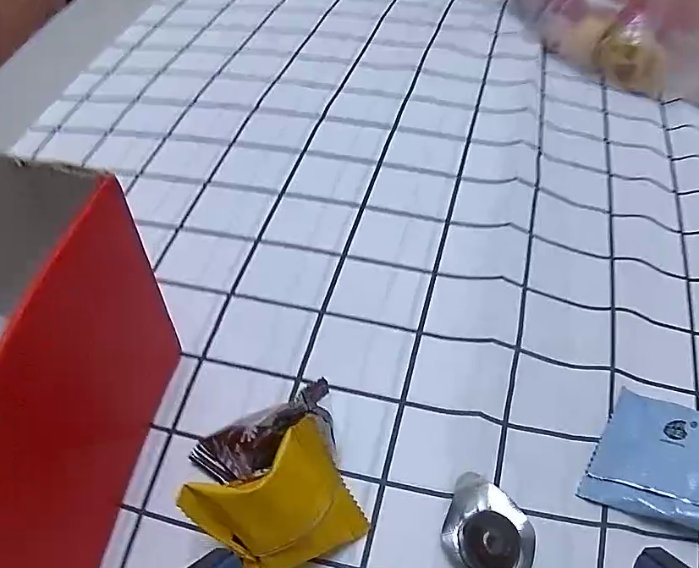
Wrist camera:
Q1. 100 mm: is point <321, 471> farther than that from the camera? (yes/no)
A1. Yes

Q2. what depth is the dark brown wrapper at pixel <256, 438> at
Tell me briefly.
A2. Somewhere near 219 mm.

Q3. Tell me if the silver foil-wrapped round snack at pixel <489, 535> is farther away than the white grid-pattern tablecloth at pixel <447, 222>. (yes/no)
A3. No

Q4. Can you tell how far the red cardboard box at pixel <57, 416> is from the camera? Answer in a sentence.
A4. I'd say 193 mm.

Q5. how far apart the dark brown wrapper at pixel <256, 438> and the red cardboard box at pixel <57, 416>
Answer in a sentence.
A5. They're about 71 mm apart.

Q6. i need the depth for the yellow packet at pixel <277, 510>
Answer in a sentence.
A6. That's 202 mm.

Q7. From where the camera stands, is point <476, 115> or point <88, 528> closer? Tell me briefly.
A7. Looks like point <88, 528>.

